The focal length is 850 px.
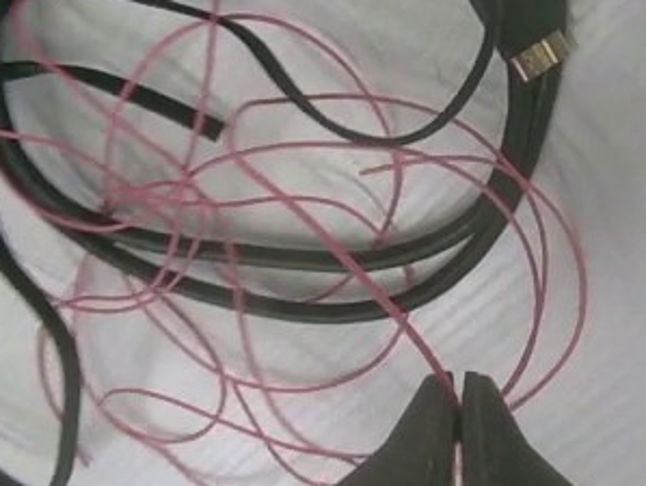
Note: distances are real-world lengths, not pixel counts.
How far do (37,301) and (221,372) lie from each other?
0.168ft

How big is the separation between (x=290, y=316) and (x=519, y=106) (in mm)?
80

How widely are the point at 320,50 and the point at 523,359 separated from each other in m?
0.09

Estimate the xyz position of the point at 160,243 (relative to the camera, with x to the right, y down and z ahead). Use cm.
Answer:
(-4.1, 0.1, 23.0)

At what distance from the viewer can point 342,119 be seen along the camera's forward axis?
21.2cm

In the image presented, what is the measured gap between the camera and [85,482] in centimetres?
27.3

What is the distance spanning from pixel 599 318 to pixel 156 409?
132mm

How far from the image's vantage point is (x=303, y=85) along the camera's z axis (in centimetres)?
21.4

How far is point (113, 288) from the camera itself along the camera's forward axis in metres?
0.25

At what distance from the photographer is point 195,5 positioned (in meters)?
0.22

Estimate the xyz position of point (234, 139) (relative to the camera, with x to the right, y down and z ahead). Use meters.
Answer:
(-0.022, -0.026, 0.224)

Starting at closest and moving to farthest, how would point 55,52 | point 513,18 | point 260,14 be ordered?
point 513,18 → point 260,14 → point 55,52

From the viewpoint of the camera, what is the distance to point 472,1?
0.18 metres

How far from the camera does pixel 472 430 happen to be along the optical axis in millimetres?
116

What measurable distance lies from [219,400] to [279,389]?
0.064ft

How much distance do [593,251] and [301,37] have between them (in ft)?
0.29

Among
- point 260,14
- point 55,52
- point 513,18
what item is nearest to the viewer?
point 513,18

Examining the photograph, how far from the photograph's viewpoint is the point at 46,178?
9.61 inches

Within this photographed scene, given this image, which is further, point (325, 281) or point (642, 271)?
point (325, 281)

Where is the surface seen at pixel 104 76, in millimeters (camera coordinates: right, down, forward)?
(-53, -41, 226)

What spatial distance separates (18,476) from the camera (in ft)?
0.92

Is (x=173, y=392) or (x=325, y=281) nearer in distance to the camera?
(x=325, y=281)
